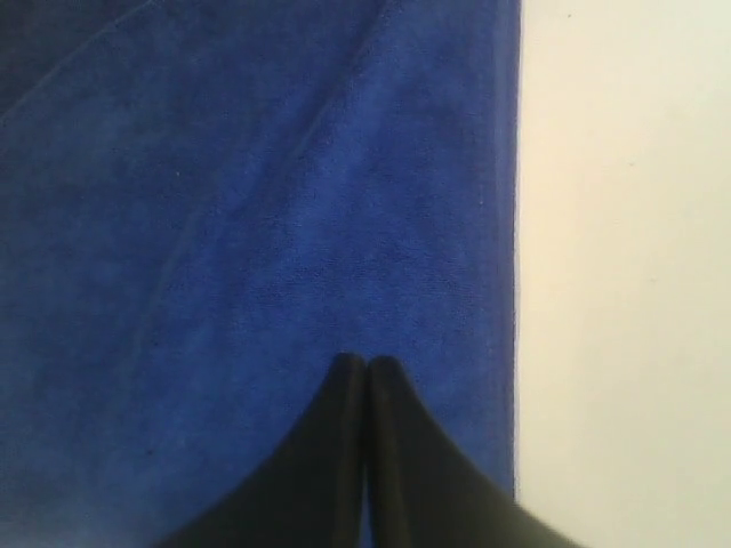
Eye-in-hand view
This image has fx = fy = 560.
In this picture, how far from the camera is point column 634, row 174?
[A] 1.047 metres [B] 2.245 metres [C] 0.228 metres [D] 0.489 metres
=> C
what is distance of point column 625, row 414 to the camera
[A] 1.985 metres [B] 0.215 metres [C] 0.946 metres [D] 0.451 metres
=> B
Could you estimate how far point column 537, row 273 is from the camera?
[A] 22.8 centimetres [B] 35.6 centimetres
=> A
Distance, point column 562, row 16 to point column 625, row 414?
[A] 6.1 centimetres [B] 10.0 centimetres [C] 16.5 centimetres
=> C
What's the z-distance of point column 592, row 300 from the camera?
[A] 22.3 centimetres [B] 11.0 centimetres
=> A
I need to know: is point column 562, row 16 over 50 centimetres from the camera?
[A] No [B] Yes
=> A
